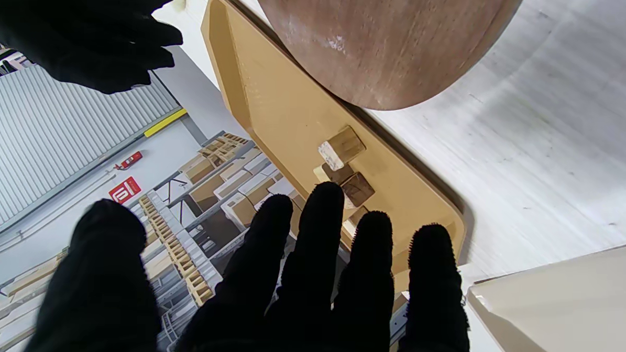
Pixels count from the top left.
Could you estimate how far the spot at pixel [573, 26] is from the camera? 11.6 centimeters.
Q: distance between the spot at pixel [482, 264] and the spot at pixel [573, 26]? 19.4 centimeters.
Distance from camera to the spot at pixel [175, 111]: does it exceed 30 centimeters? Return a boolean. True
Depth check: which is nearer the camera, the spot at pixel [622, 287] or the spot at pixel [482, 264]? The spot at pixel [622, 287].
